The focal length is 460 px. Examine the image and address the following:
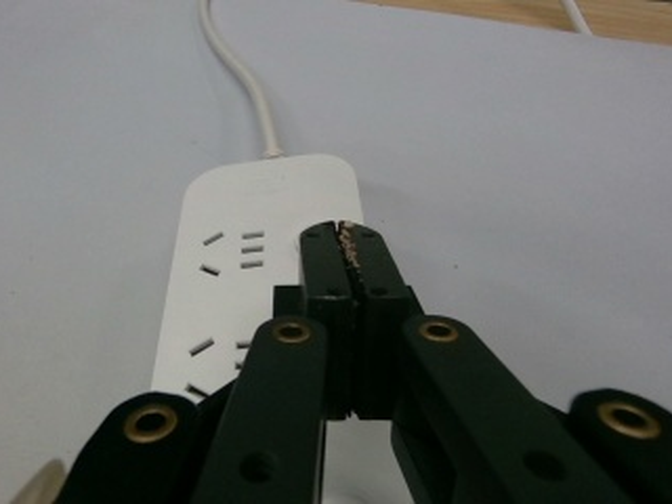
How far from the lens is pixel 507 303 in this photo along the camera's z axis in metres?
0.17

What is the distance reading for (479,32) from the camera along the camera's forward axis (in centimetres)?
29.0

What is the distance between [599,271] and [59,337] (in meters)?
0.21

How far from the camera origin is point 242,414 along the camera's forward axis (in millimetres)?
53

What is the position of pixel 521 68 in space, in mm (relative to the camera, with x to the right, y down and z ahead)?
(102, -102, 261)

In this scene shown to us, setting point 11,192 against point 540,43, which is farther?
point 540,43

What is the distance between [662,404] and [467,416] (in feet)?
0.41

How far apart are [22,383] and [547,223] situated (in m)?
0.21

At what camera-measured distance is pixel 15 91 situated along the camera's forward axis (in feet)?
1.00

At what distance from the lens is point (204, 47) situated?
1.052ft

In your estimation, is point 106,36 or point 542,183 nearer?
point 542,183

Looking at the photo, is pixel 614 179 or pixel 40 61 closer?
pixel 614 179

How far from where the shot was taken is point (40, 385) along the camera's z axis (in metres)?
0.16

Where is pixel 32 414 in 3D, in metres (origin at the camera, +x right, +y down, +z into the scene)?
(-0.107, 0.058, 0.152)

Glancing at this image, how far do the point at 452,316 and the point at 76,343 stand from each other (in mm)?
142

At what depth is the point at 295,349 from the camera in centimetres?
6.5

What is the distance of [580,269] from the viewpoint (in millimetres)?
174

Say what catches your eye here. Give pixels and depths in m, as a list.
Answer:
- power strip [259, 261]: 0.147 m
